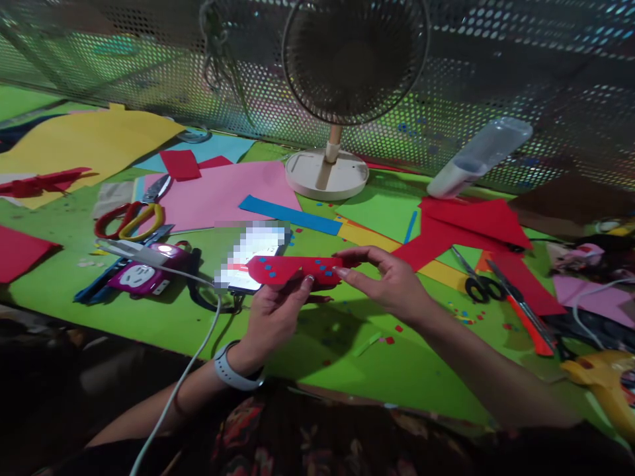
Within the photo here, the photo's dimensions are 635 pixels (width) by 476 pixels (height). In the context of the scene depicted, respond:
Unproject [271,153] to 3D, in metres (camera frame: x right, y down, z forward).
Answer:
(-0.115, -0.283, 0.530)

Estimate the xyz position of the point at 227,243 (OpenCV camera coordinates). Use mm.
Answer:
(-162, 14, 378)

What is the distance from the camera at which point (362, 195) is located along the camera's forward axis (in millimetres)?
476

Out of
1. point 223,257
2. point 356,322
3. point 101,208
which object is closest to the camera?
point 356,322

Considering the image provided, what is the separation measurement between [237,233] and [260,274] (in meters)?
0.196

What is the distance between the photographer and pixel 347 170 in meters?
0.462

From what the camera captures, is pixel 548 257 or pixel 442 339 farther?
pixel 548 257

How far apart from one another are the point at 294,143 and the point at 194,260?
1.468ft

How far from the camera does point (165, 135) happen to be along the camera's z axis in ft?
1.681

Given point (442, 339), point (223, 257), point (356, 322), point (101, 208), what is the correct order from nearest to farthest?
point (442, 339) → point (356, 322) → point (223, 257) → point (101, 208)

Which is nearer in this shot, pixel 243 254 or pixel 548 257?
pixel 243 254

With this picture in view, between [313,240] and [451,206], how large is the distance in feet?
1.063

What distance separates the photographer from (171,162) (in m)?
0.482

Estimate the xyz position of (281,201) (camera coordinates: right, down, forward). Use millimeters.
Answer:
(-75, -102, 437)

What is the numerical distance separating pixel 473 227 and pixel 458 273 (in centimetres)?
14.2

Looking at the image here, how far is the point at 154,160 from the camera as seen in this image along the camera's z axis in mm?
480

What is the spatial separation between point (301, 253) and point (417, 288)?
210 mm

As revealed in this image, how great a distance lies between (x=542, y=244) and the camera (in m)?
0.443

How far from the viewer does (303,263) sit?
0.244m

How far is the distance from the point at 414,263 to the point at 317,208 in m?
0.234

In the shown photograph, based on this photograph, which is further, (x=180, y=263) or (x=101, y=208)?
(x=101, y=208)

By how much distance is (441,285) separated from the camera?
1.181ft

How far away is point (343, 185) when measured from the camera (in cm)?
43.6
